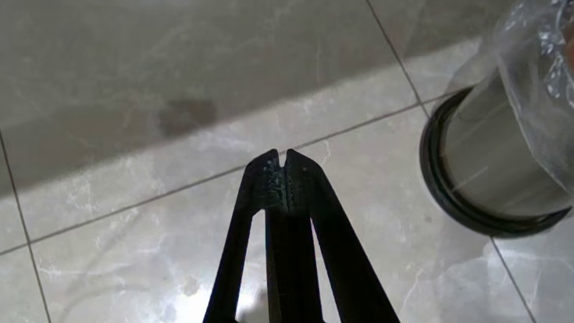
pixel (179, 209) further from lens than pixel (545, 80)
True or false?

True.

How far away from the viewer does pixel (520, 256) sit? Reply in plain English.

Roughly 0.738m from the viewpoint.

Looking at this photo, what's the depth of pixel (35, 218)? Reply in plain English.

I'd estimate 0.682m.

